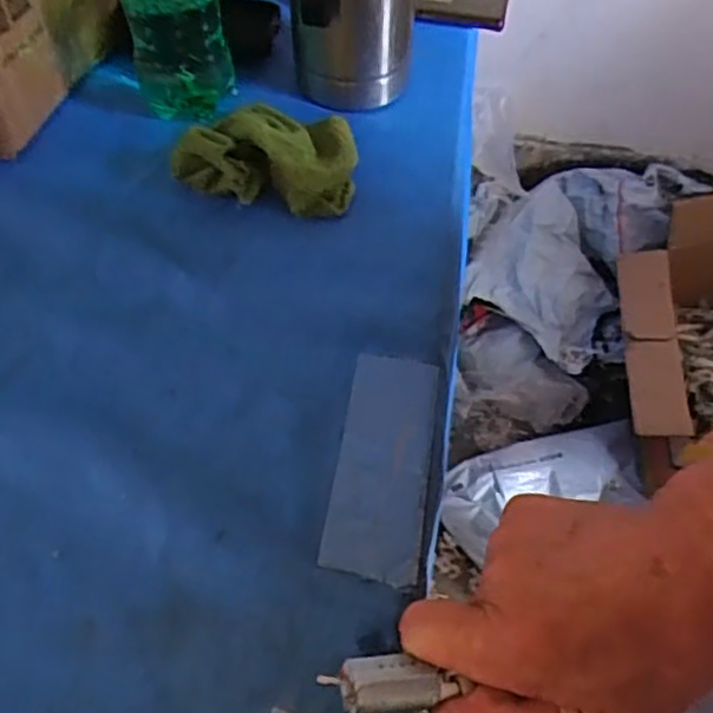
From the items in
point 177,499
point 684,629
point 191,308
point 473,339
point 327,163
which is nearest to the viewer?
point 684,629

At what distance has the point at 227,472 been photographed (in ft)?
1.111

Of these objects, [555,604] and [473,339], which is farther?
[473,339]

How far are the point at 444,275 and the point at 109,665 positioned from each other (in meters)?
0.251

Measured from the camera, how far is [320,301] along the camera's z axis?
40.3cm

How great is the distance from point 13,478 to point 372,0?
0.332 meters

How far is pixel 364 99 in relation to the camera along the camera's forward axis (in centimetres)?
49.3

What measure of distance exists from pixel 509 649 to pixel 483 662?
1.1 centimetres

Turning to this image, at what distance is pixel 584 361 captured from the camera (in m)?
1.014

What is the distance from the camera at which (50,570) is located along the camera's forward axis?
1.021 ft

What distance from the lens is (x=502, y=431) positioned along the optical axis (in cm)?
105.1

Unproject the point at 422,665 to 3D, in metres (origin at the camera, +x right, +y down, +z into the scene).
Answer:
(0.024, 0.114, 0.278)

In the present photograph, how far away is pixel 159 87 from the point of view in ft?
1.559

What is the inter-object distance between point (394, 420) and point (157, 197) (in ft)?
0.660

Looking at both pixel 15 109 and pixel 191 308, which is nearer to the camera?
pixel 191 308

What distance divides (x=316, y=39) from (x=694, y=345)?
30.40 inches

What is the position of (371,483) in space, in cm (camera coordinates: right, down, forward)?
(0.7, 5.7, 33.8)

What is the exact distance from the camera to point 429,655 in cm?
27.9

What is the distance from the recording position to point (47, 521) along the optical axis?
32.2cm

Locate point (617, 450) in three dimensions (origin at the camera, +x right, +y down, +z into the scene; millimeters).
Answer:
(354, 127, 1016)

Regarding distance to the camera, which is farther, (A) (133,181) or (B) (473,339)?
(B) (473,339)

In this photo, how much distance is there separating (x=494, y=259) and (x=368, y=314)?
0.652 meters

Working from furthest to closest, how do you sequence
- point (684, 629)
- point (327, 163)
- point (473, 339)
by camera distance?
1. point (473, 339)
2. point (327, 163)
3. point (684, 629)
